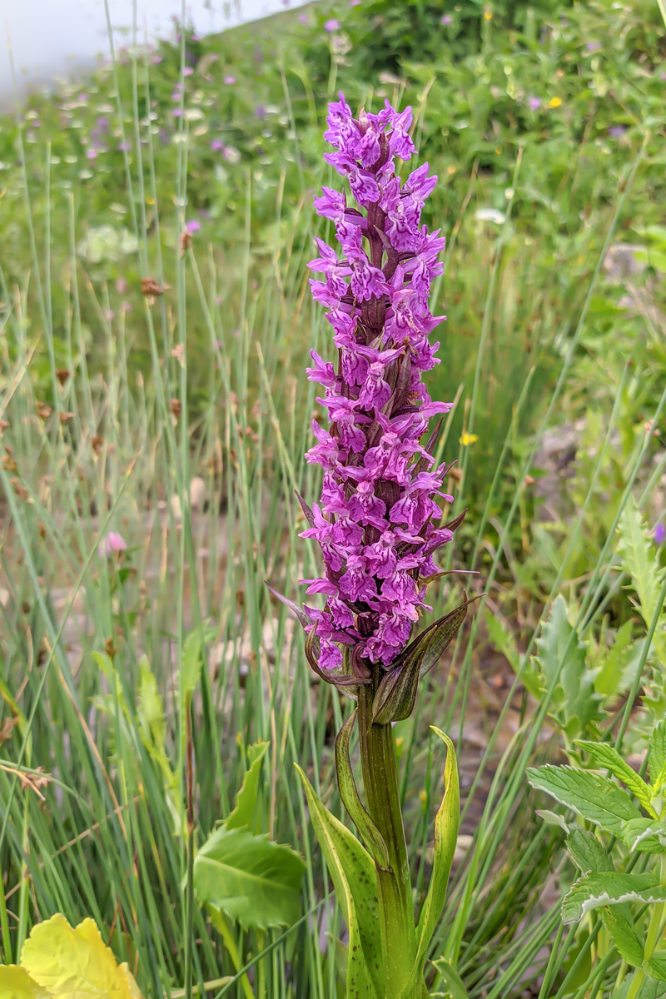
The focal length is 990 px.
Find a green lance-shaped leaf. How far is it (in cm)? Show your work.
Pixel: (439, 855)
Edge pixels: (407, 993), (447, 735)
Span in pixels = √((447 − 407)² + (993 − 735)²) = 261 px
True span ≈ 6.2 cm
Distance from the camera = focal length × true span / span in pixels = 990 × 6.2 / 261 = 23.5 cm
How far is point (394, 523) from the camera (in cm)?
22.5
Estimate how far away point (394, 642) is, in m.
0.224
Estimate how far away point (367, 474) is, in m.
0.220
